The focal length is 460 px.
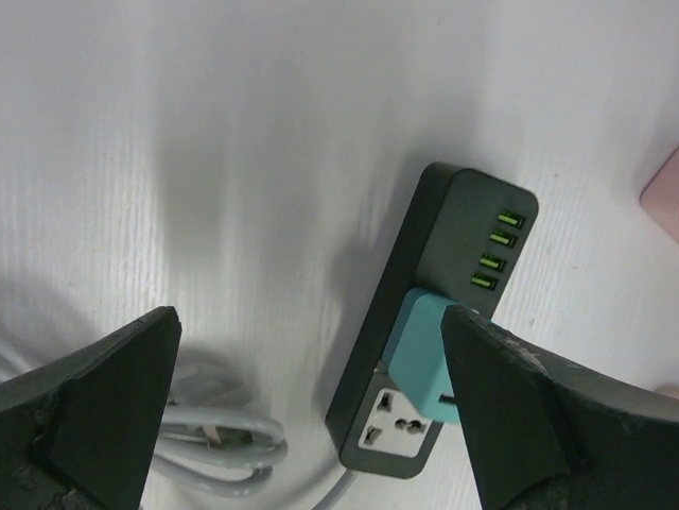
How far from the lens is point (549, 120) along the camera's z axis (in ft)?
0.780

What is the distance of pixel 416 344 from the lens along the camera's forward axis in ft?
0.620

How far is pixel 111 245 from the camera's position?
20.5 centimetres

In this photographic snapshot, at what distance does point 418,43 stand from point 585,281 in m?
0.162

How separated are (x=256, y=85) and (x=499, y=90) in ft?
0.387

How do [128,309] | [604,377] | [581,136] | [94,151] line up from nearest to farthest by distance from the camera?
[604,377]
[94,151]
[128,309]
[581,136]

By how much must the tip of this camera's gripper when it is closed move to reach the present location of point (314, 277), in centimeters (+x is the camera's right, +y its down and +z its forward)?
(-0.3, -0.8, 8.2)

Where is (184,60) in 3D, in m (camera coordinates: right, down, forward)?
(-0.067, -0.083, 0.193)

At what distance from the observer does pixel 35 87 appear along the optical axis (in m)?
0.182

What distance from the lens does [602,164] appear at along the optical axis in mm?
251

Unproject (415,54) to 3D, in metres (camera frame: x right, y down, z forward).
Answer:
(0.035, -0.093, 0.214)

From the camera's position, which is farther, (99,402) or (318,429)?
(318,429)

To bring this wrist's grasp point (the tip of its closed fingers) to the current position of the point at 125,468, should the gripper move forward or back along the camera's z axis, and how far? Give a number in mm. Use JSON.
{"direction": "back", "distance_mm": 44}

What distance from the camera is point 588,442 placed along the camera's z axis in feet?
0.238

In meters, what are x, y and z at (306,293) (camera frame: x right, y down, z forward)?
(-0.017, 0.020, 0.232)

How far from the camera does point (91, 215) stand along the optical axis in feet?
0.654

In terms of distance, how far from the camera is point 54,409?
0.249 ft

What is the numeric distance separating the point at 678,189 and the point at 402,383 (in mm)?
178

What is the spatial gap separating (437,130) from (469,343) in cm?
13.2

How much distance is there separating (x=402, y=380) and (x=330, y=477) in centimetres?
11.0

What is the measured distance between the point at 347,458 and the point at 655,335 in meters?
0.207

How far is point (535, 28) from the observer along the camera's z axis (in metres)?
0.224

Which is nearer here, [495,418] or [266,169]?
[495,418]

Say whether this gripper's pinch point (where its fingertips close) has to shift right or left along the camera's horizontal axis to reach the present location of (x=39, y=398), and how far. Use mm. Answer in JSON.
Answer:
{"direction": "left", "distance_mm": 41}

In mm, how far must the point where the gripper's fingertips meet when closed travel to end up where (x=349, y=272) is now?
87

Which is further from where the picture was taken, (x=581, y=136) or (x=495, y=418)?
(x=581, y=136)

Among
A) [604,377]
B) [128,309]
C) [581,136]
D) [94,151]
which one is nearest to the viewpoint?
[604,377]
